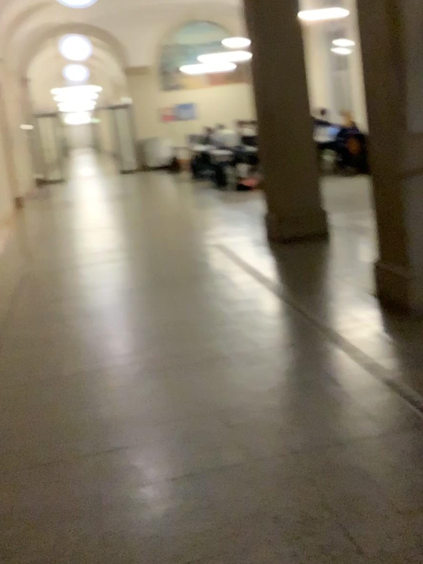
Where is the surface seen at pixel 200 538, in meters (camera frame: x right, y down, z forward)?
(-0.04, 0.87, 2.73)

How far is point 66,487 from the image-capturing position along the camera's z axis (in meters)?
3.22

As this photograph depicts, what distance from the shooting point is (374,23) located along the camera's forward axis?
15.8ft

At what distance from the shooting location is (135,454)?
3.45 m

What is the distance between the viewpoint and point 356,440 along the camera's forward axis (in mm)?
3314

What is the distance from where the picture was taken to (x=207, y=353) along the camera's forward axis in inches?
187

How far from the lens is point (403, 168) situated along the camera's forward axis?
477 cm

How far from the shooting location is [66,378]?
179 inches

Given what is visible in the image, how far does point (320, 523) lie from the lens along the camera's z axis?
2.71 meters

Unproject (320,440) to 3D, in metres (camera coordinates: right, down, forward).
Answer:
(0.46, 0.67, 3.36)

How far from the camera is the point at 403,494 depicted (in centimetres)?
282
